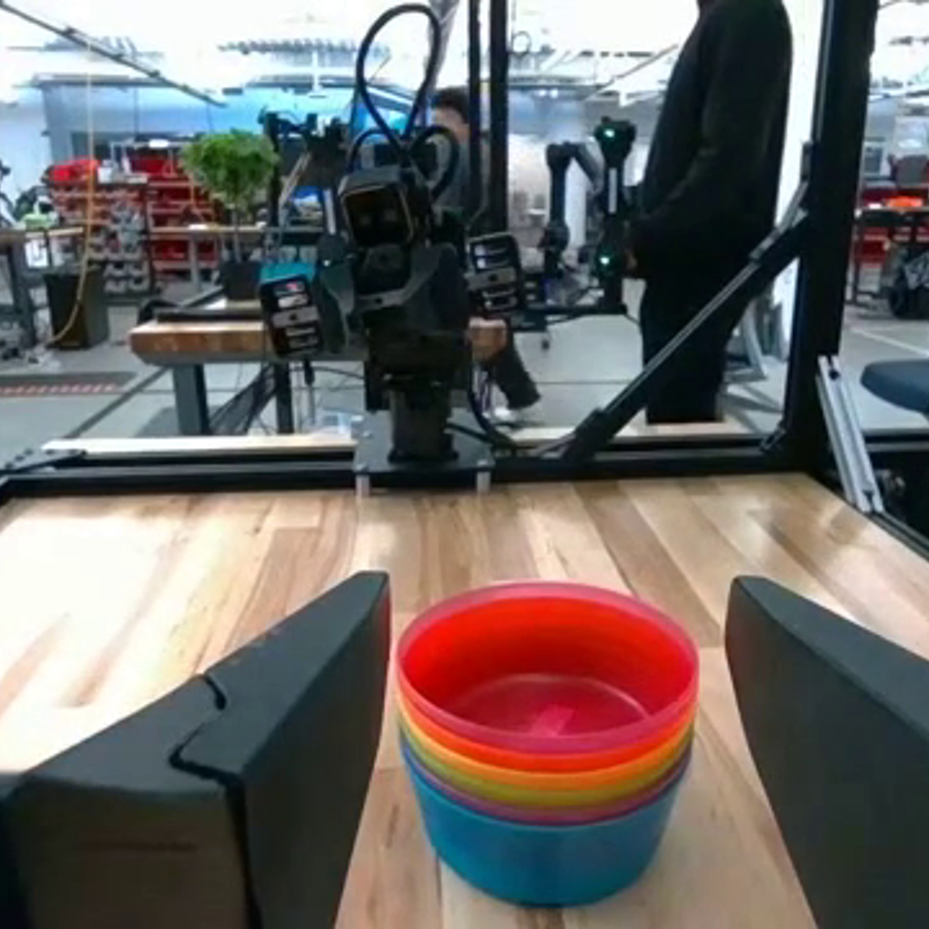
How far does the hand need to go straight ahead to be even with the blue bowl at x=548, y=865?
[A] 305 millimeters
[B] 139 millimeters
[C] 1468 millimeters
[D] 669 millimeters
B
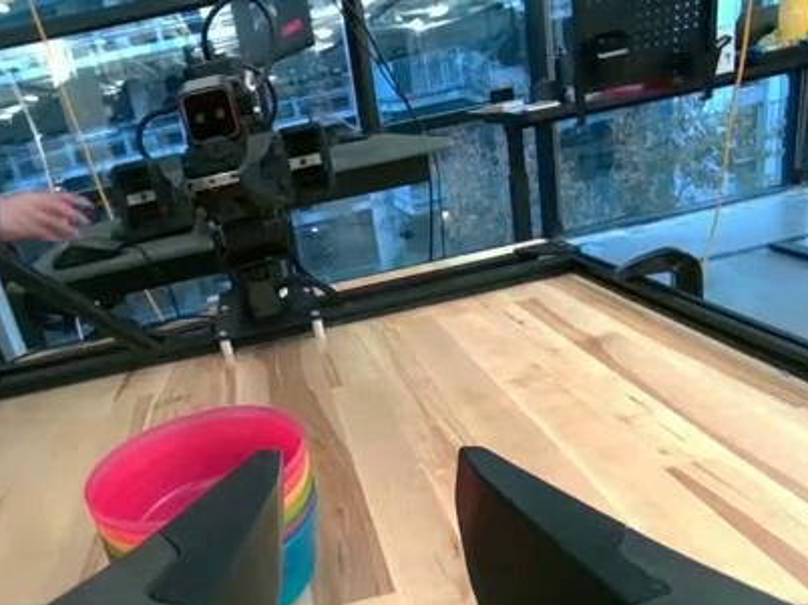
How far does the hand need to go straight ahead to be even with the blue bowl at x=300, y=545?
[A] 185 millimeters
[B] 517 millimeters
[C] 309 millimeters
A
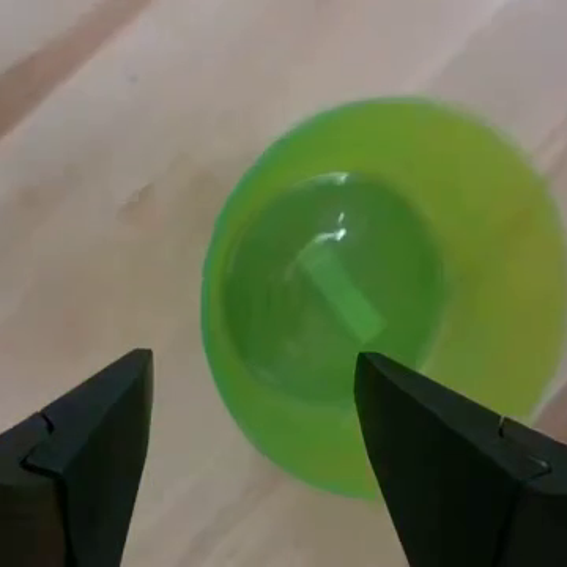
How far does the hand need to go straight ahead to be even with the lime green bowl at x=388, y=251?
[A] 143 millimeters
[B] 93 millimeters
B
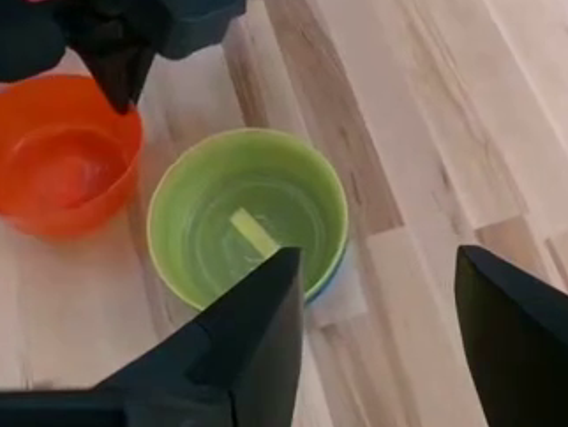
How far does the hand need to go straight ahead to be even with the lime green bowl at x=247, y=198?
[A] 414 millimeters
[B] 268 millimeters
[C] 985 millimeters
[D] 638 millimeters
B
